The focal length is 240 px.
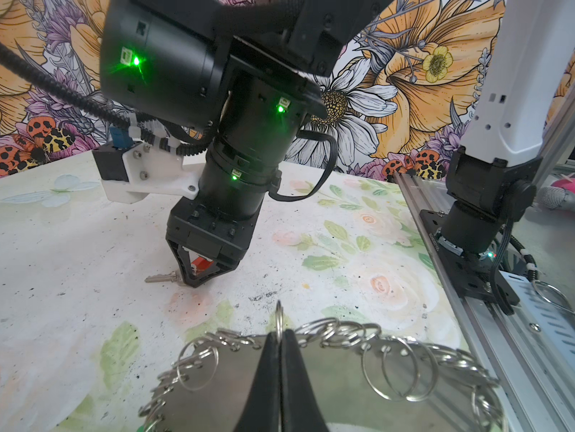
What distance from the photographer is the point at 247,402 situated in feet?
0.214

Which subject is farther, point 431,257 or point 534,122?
point 431,257

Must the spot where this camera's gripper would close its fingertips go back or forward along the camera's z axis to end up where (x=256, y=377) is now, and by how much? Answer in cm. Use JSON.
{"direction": "back", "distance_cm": 2.2}

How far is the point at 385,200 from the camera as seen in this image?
50.5 cm

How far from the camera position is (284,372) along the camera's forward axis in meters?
0.074

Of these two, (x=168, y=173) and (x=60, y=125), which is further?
(x=60, y=125)

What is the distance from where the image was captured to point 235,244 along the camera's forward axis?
0.621ft

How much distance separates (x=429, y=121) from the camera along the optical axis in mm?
588

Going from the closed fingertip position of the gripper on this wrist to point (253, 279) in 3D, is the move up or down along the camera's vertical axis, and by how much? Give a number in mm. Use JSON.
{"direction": "down", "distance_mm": 22}

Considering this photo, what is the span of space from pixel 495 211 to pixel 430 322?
159 mm

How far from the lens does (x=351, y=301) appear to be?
281 mm

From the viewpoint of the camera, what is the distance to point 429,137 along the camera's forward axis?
60.2cm

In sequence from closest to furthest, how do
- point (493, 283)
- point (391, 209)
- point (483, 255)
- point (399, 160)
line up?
point (493, 283) → point (483, 255) → point (391, 209) → point (399, 160)

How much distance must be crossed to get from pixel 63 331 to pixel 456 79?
76.3cm

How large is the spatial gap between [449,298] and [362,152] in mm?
431

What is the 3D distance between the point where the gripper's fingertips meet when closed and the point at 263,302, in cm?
17.3

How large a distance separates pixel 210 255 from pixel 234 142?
8.6 cm

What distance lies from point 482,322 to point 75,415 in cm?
38.2

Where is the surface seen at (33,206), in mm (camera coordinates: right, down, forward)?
(-372, -12, 344)

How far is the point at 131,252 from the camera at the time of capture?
296 millimetres

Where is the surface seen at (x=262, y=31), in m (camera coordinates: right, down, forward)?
(-0.014, -0.097, 0.133)

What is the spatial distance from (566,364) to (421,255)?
0.162 metres

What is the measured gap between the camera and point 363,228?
1.348 ft

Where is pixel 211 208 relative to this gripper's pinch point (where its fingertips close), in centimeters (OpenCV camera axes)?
(-6.0, -5.4, 10.5)

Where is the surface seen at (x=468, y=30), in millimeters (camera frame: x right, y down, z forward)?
(376, -361, 503)

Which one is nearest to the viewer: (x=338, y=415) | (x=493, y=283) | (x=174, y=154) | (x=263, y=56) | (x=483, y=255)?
(x=263, y=56)

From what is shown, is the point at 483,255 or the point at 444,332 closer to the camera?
the point at 444,332
